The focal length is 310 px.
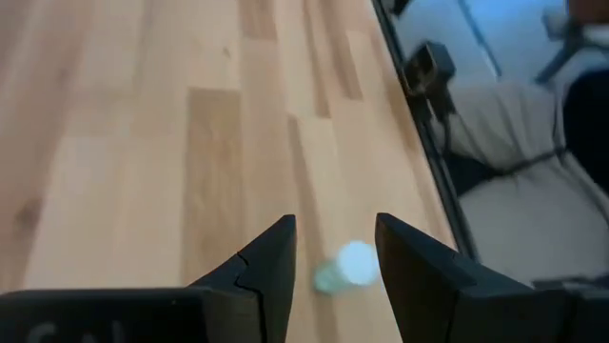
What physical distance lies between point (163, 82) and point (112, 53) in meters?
0.054

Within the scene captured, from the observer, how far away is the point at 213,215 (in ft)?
0.756

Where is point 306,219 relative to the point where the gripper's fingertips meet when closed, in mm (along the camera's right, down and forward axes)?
(-11, 17, 140)

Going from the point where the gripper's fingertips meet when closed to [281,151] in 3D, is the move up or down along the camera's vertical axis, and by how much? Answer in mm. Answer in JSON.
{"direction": "up", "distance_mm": 40}

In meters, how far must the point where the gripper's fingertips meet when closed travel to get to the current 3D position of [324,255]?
0.136

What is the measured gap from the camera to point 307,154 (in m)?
0.280

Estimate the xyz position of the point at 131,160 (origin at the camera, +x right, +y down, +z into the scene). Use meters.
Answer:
(-0.135, -0.011, 0.234)

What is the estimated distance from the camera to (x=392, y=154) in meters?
0.307

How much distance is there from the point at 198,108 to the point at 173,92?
27 millimetres

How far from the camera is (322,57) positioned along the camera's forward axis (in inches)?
13.82

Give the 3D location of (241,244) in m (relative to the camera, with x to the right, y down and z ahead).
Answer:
(-0.049, 0.051, 0.226)

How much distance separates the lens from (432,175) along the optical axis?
12.14 inches

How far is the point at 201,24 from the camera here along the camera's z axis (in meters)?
0.327

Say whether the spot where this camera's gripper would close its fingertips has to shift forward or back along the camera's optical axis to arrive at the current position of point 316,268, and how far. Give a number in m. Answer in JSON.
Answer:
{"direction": "forward", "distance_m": 0.123}

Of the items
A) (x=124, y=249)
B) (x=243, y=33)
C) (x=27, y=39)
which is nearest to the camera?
(x=124, y=249)

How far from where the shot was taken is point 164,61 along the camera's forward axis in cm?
28.9

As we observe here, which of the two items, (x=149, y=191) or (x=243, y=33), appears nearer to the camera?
(x=149, y=191)

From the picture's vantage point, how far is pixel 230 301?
0.044 metres

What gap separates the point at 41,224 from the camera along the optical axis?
7.78 inches

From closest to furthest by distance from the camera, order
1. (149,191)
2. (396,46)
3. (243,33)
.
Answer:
(149,191), (243,33), (396,46)

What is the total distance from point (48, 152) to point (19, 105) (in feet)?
0.163

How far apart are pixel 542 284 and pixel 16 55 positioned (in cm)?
81.7

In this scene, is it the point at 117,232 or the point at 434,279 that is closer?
the point at 434,279

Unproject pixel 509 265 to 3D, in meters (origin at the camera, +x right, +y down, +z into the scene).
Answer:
(0.383, 0.172, 0.579)

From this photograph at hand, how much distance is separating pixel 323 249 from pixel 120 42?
26.5 cm

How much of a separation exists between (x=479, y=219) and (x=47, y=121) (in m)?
0.705

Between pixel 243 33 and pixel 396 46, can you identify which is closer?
pixel 243 33
